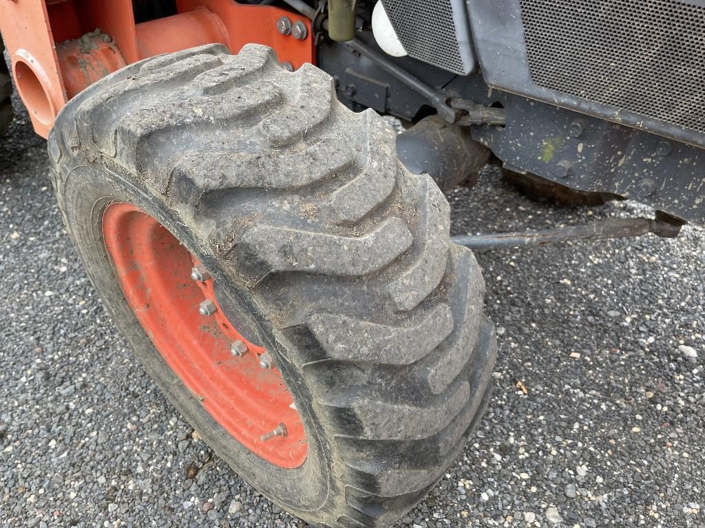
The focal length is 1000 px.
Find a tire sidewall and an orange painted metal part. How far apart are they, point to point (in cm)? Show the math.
Tire sidewall: at (98, 267), depth ≈ 127.6 cm
Orange painted metal part: at (200, 336), depth ≈ 134.4 cm
Gap in the image plane ≈ 15.2 cm
Depth gap = 134.4 - 127.6 = 6.8 cm
Straight-line distance = sqrt(gap in the image plane^2 + depth gap^2) = sqrt(15.2^2 + 6.8^2) = 16.7 cm
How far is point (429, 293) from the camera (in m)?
1.031
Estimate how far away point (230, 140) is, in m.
1.005
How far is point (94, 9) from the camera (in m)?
1.309
